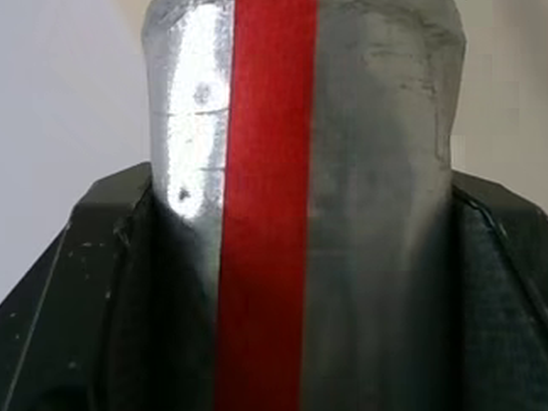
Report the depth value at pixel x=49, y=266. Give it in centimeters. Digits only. 6.7
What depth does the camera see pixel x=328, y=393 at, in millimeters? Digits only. 71
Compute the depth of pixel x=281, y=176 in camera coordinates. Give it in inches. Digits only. 2.8
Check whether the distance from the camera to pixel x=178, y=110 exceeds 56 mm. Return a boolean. true
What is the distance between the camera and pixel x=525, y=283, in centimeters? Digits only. 6.7
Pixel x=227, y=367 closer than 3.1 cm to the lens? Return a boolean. false
